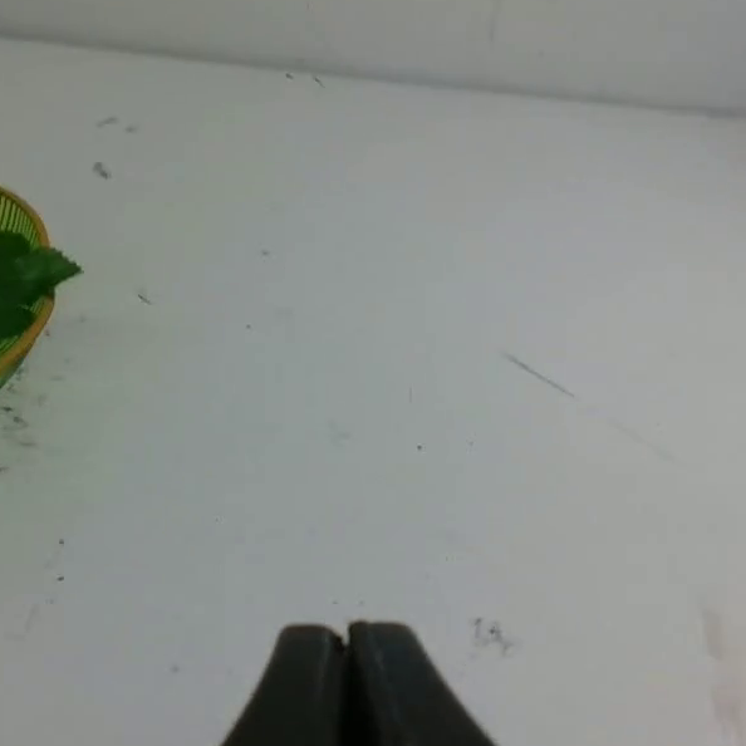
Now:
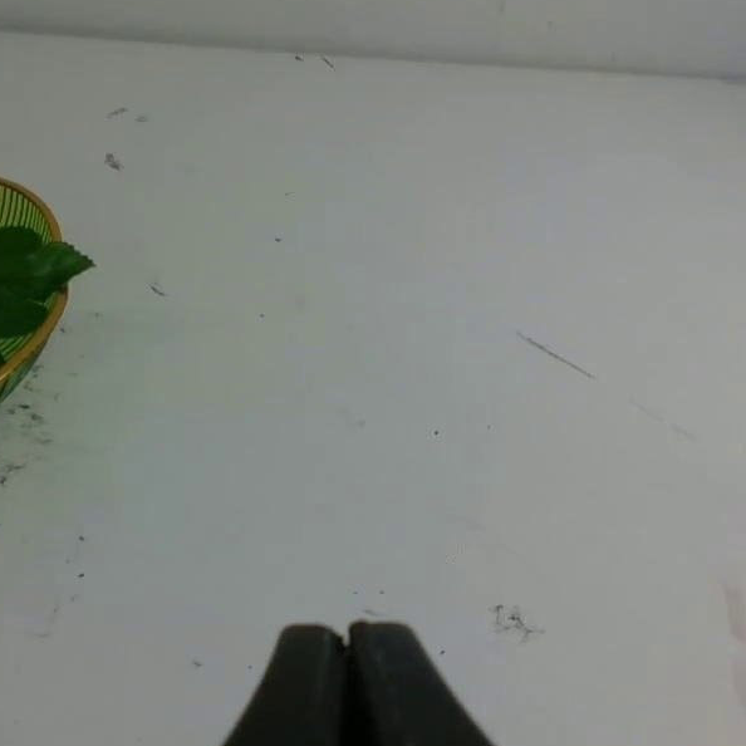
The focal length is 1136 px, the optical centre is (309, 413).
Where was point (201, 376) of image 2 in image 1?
[186, 384]
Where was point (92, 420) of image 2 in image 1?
[75, 424]
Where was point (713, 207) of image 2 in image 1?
[696, 235]
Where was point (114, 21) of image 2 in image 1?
[107, 32]
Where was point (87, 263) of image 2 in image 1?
[75, 269]
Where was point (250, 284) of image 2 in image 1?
[237, 295]
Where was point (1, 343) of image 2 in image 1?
out of view
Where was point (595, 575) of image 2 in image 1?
[574, 593]
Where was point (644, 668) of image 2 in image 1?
[621, 686]
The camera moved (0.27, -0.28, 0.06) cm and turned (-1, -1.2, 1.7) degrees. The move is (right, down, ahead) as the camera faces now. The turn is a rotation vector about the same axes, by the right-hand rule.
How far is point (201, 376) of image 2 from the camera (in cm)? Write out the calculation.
Match in image 1: (186, 384)
Lens distortion: small
With the camera's turn undone = (186, 384) rotated by (1, 1.2, -1.7) degrees = (209, 368)
Disparity in x = 209 - 201 = 8 px, too small to triangulate
Depth by eye ≈ 42.1 cm
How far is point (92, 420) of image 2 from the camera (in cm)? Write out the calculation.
Match in image 1: (75, 424)
Lens distortion: small
With the camera's turn undone = (75, 424) rotated by (1, 1.2, -1.7) degrees = (100, 411)
Disparity in y = 411 - 420 = -9 px, too small to triangulate
Depth by eye ≈ 39.3 cm
